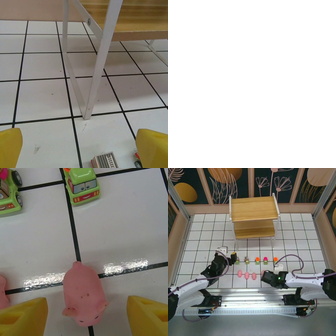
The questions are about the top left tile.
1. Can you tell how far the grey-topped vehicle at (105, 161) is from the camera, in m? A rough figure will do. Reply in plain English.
The depth of the grey-topped vehicle at (105, 161) is 0.17 m.
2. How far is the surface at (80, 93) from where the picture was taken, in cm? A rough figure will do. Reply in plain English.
The distance from the camera to the surface at (80, 93) is 29 cm.
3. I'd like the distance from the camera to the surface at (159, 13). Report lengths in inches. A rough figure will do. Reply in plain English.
The camera sees the surface at (159, 13) at a depth of 8 in.
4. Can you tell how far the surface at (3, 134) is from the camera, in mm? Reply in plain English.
Measured from the camera, the surface at (3, 134) is 77 mm away.
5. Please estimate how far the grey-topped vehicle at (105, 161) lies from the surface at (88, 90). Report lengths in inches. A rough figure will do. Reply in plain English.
Straight-line distance, the grey-topped vehicle at (105, 161) to the surface at (88, 90): 6 in.
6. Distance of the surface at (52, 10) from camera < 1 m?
yes
